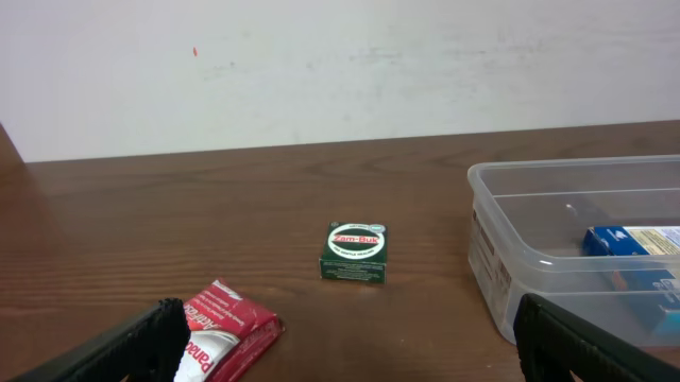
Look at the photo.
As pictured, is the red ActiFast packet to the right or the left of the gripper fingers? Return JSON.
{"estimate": "left"}

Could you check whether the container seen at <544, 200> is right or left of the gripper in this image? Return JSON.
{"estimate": "right"}

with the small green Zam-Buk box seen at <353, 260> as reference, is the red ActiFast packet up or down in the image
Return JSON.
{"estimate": "down"}

